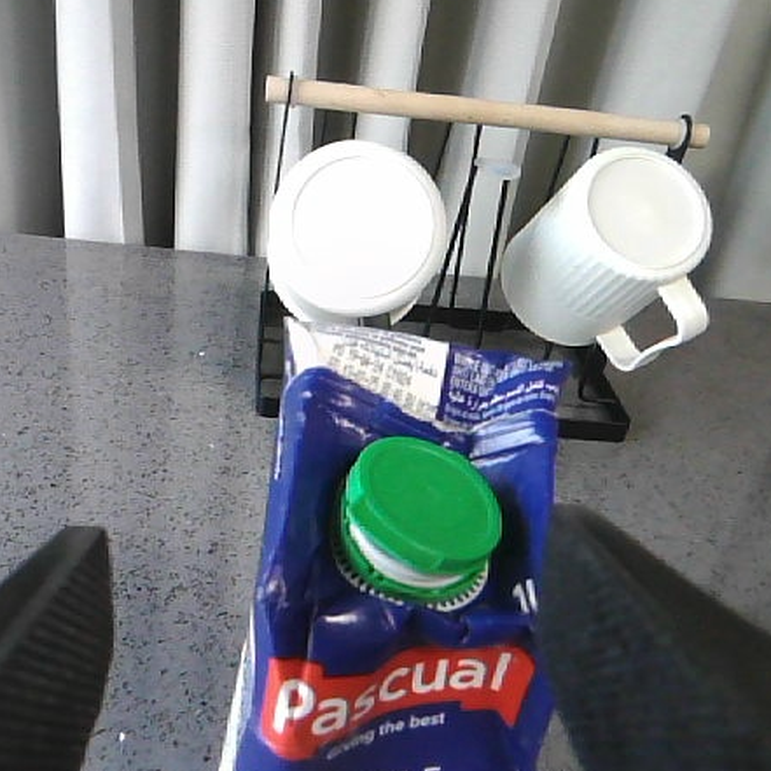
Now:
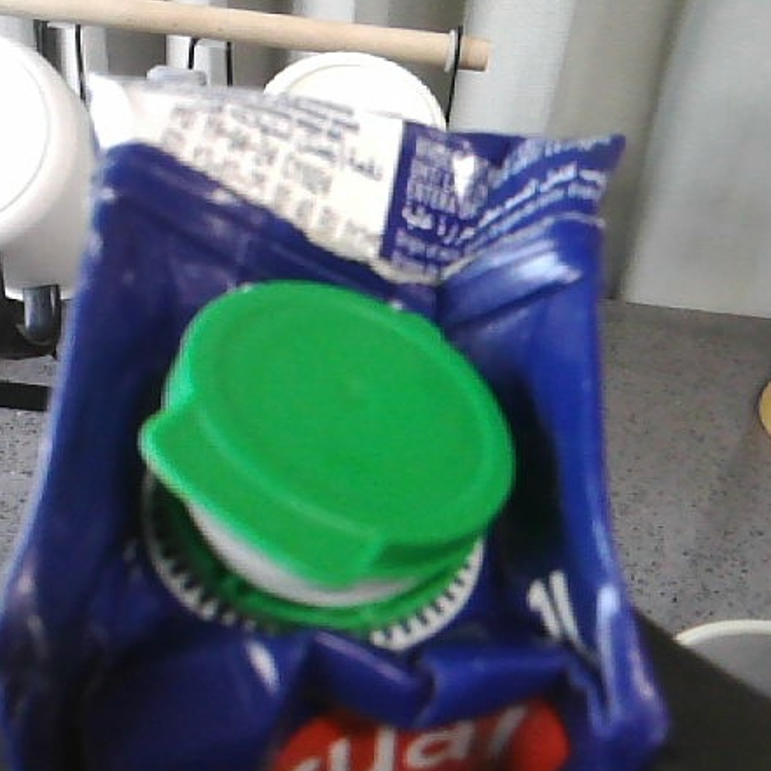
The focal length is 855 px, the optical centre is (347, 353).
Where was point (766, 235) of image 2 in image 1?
out of view
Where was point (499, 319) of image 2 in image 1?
moved
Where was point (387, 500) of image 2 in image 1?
moved
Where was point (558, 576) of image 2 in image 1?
on the gripper
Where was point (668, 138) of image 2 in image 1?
[760, 168]
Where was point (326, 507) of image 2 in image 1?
moved
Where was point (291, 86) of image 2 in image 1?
[598, 176]
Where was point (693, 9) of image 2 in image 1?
out of view
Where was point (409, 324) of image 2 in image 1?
moved
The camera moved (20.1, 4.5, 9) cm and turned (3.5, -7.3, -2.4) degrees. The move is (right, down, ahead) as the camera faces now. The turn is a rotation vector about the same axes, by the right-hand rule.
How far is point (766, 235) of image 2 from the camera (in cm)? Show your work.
In image 1: out of view, so can't triangulate
Estimated depth ≈ 52.5 cm
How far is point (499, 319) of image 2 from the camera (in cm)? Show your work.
In image 1: it moved, so can't triangulate
Estimated depth ≈ 8.3 cm
